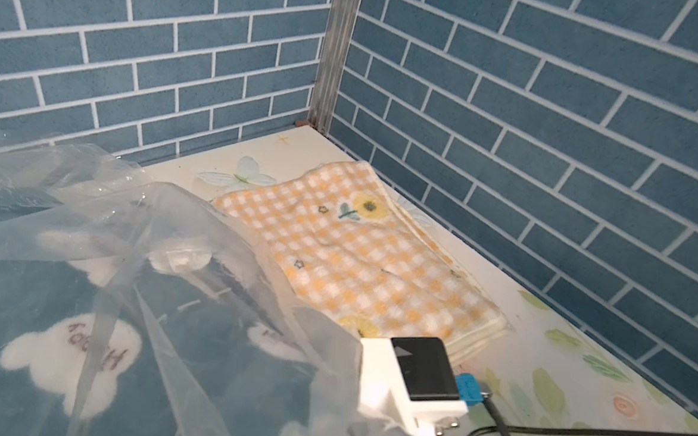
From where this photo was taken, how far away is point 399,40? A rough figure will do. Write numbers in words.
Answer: six hundred sixty-four millimetres
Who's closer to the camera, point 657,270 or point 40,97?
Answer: point 40,97
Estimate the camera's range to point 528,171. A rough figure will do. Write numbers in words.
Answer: five hundred ninety-six millimetres
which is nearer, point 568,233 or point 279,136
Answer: point 568,233
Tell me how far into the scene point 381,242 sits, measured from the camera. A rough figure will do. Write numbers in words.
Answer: five hundred twenty-two millimetres
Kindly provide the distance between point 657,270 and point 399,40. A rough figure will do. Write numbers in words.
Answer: four hundred twenty-four millimetres
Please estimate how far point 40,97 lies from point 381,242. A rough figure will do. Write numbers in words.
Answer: four hundred fifty millimetres
